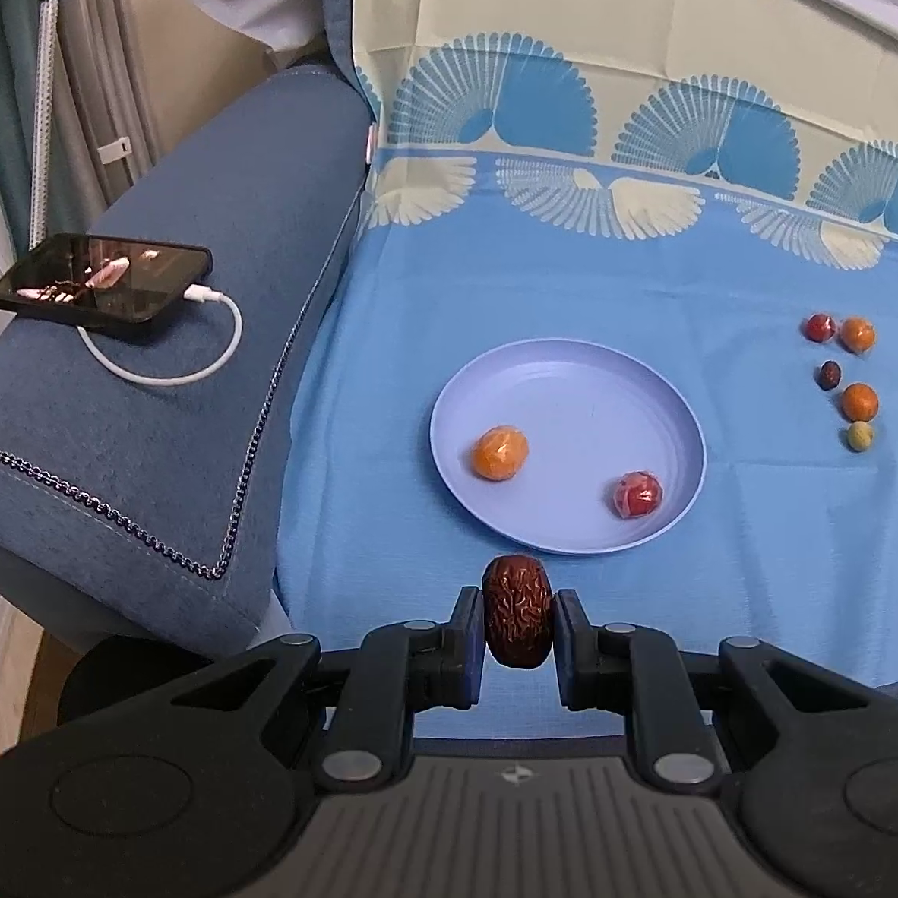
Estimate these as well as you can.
- With a depth crop keeping only points closer than some threshold, which of the red fruit seen at (637, 495) or the wrinkled brown date could be kept while the other is removed?
- the wrinkled brown date
- Would the red fruit seen at (637, 495) overhang the gripper more than the plate seen at (671, 406) does?
- no
- If both sat the same distance from one lamp, which of the plate seen at (671, 406) or the orange fruit seen at (501, 451) would cast the larger shadow?
- the plate
- Measuring distance in pixels from the image's bottom edge, which of the wrinkled brown date or the orange fruit seen at (501, 451) is farther?
- the orange fruit
